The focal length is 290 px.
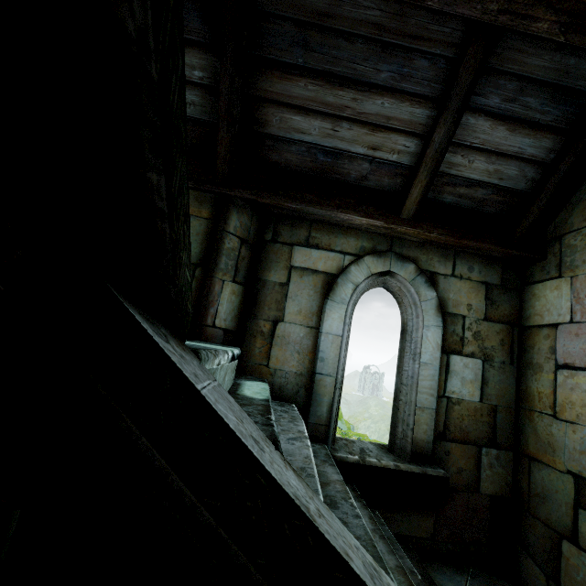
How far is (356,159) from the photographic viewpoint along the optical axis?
287cm

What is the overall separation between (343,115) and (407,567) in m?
3.59

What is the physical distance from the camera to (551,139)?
8.75ft

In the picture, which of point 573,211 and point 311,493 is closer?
point 311,493

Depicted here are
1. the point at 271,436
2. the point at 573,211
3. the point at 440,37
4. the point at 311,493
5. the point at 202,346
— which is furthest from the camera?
the point at 573,211

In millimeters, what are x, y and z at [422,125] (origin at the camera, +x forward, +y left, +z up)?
(2664, -1178, 1519)

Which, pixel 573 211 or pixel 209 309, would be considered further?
pixel 573 211

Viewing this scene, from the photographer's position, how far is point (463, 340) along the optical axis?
10.6 ft

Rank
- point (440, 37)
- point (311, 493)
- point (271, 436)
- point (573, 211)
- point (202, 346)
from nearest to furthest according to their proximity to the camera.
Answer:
point (311, 493) → point (271, 436) → point (202, 346) → point (440, 37) → point (573, 211)

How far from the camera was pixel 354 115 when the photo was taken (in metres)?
2.65

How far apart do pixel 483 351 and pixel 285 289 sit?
7.52 feet

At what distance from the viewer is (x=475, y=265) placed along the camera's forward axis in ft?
11.1

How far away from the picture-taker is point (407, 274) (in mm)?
3262

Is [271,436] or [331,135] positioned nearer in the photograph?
[271,436]

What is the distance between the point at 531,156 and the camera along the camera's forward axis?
2758 millimetres

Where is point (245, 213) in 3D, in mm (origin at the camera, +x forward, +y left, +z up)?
(3045, 490, 823)

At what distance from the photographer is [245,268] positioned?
10.0ft

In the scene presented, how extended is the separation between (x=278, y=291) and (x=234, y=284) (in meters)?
0.47

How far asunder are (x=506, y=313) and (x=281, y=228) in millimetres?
2725

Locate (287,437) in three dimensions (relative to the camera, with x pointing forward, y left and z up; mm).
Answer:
(1937, 39, -953)

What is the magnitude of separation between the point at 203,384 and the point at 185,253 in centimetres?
45

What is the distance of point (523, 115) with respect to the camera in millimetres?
2570

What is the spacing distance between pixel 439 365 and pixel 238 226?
2.57 metres
